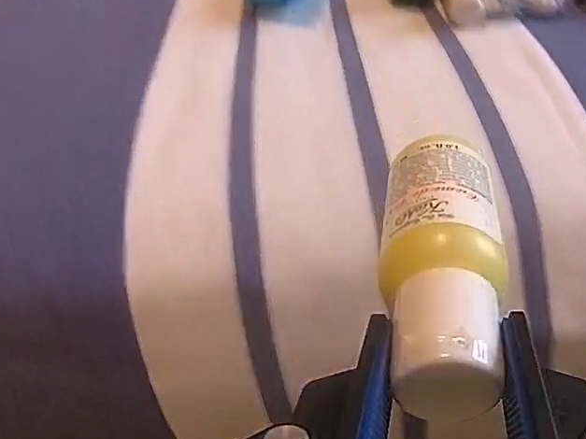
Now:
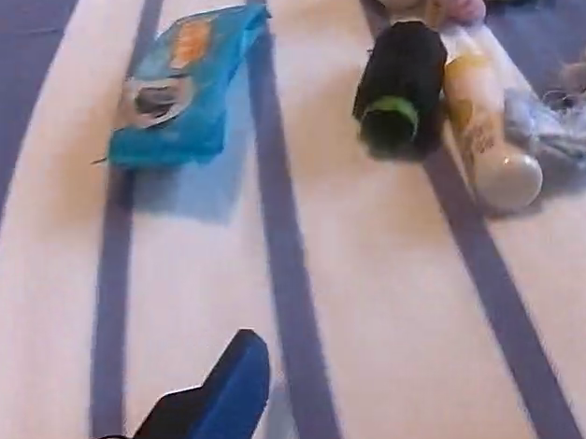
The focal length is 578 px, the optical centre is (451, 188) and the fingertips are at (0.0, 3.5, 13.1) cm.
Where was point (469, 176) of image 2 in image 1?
[445, 12]
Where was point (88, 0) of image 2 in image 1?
out of view
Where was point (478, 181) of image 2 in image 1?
[449, 12]
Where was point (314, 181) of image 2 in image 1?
[362, 15]
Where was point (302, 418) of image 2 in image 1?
[353, 97]
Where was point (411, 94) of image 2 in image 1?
out of view
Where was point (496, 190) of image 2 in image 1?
[459, 12]
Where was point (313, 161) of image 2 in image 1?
[361, 8]
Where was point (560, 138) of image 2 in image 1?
out of view
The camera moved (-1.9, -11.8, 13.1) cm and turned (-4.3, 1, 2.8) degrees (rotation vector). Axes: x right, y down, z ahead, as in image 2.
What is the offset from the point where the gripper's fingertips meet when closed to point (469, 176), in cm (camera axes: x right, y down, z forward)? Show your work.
Same point in image 1: (445, 12)
Lens distortion: small
Corrected for the turn = (445, 12) rotated by (4.3, -1, -2.8) degrees = (425, -36)
Parallax in y = -36 - 176 = -212 px
Pixels from centre = -36 - 188 = -224 px
Depth = (focal length * move down - pixels from centre * move ahead) / parallax = (578 * (-11.8) - (-224) * 13.1) / (-212) = (-6820.4 - (-2934.4)) / (-212) = -3886 / (-212) = 18.3 cm
Right of the camera = (x - centre x) * depth / focal length = (469 - 451) * 18.3 / 578 = 0.6 cm
Down from the camera = (y - centre y) * depth / focal length = (176 - 188) * 18.3 / 578 = -0.4 cm
Offset = (right, down, depth) - fingertips = (0.6, -0.4, 18.3) - (0.0, 3.5, 13.1) = (0.6, -3.9, 5.2) cm
Between the fingers? no
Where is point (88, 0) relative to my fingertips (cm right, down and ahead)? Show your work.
Same point in image 1: out of view, so can't triangulate
Depth by eye ~ 25.1 cm
Right of the camera ~ -19.3 cm
Down from the camera ~ -10.0 cm
Offset = (right, down, depth) - fingertips = (-19.3, -10.0, 25.1) - (0.0, 3.5, 13.1) = (-19.3, -13.5, 12.0) cm
Between the fingers? no
